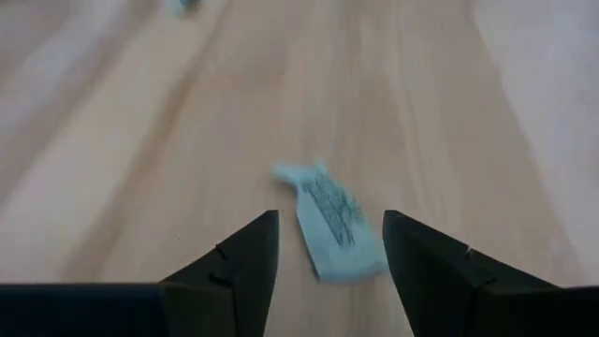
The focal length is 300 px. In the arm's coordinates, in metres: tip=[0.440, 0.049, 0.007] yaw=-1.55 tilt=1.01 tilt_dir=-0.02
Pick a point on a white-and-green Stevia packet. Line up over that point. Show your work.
White-and-green Stevia packet: pixel (329, 225)
Where the gripper would land: (325, 235)
Gap right in the picture ≈ 0.002 m
Gap up in the picture ≈ 0.005 m
Picture right, in the arm's axes = (cos(yaw), sin(yaw)) = (cos(-1.55), sin(-1.55)) = (0.021, -1.000)
Picture up, in the arm's axes = (-sin(yaw), cos(yaw)) = (1.000, 0.021)
Move = gap right × picture right + gap up × picture up = 0.002 × (0.021, -1.000) + 0.005 × (1.000, 0.021) = (0.005, -0.002) m
Target = tip + move = (0.440, 0.049) + (0.005, -0.002) = (0.445, 0.047) m
Length of the move = √(0.005² + (-0.002)²) = 0.005 m
Lined up before the move (within 0.02 m)? 0.005 < 0.02, so yes
